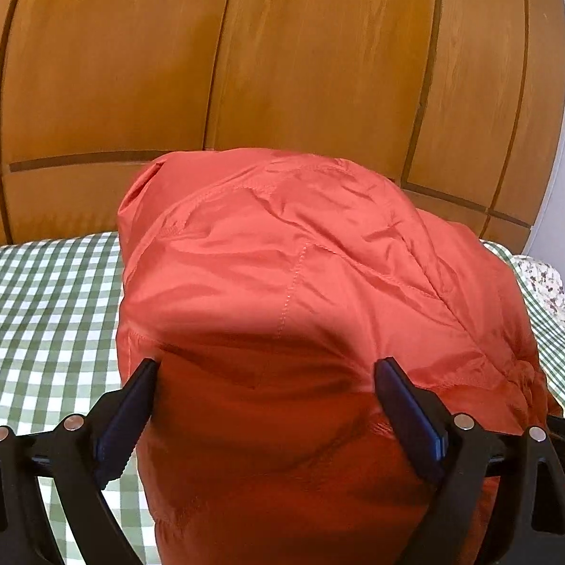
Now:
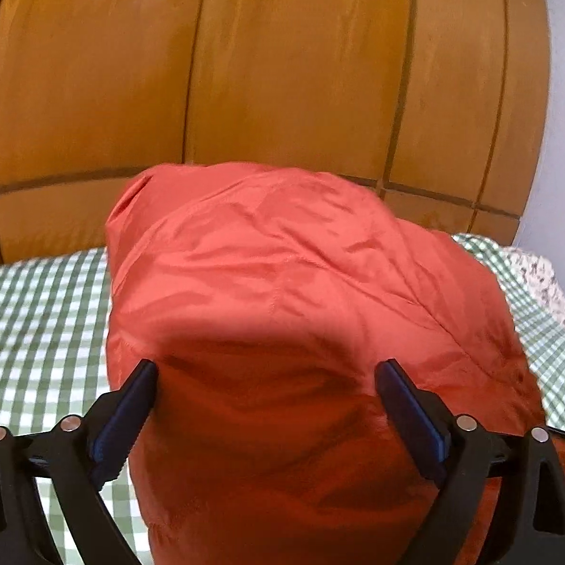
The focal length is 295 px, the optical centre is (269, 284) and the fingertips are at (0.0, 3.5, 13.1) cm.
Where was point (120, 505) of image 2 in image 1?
[128, 497]
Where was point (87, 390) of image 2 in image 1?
[97, 374]
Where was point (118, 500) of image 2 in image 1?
[126, 491]
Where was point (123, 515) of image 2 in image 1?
[130, 507]
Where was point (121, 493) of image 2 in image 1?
[130, 484]
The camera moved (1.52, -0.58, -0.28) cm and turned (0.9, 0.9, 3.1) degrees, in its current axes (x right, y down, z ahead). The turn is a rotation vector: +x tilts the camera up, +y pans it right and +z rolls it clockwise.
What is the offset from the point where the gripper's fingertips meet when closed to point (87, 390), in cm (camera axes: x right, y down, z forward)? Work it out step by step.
Same point in image 1: (97, 374)
Lens distortion: too large to triangulate
Depth ≈ 27.6 cm
Right of the camera ≈ -20.9 cm
Down from the camera ≈ 12.2 cm
Offset = (right, down, depth) - fingertips = (-20.9, 12.2, 27.6) - (0.0, 3.5, 13.1) = (-20.9, 8.7, 14.5) cm
Between the fingers? no
